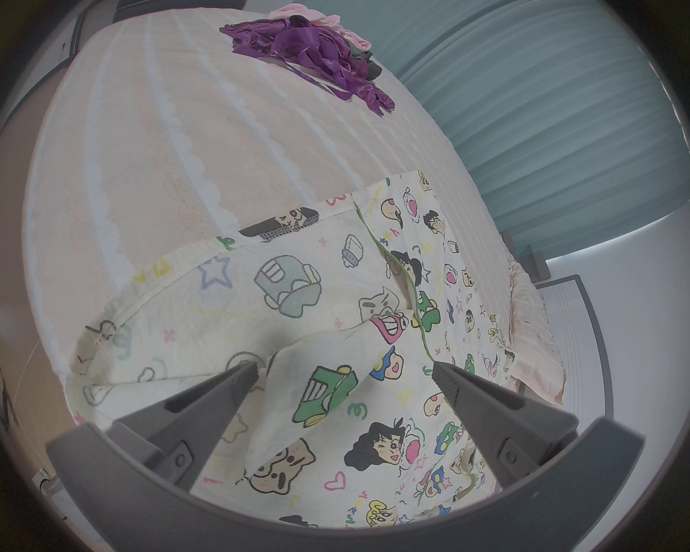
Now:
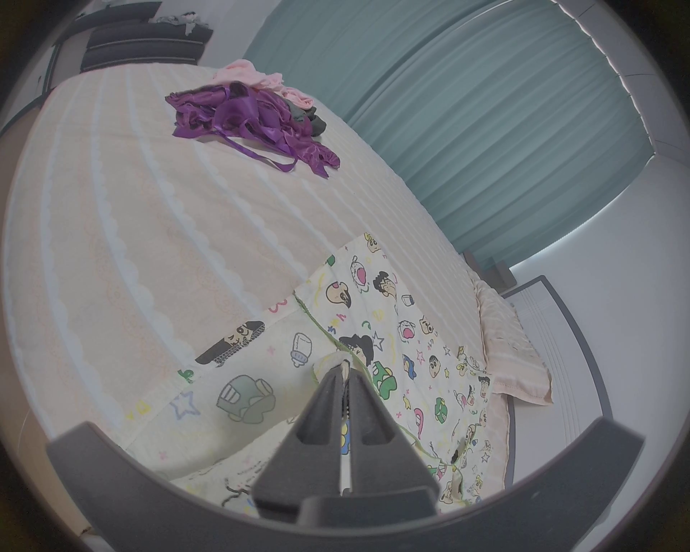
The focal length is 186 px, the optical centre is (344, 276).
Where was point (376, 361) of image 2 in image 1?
[421, 291]
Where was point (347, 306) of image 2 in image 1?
[400, 226]
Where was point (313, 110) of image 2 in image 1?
[369, 54]
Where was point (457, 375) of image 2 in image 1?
[487, 339]
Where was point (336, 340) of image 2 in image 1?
[388, 252]
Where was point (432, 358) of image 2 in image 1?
[469, 312]
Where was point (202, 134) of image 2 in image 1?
[261, 56]
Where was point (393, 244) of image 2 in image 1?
[442, 193]
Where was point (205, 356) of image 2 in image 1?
[250, 229]
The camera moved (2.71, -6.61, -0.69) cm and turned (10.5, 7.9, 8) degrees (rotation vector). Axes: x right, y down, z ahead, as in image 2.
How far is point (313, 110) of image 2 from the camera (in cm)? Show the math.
In image 1: (369, 54)
Lens distortion: too large to triangulate
Depth ≈ 42.9 cm
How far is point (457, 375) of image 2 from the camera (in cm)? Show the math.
In image 1: (487, 339)
Lens distortion: too large to triangulate
Depth ≈ 34.5 cm
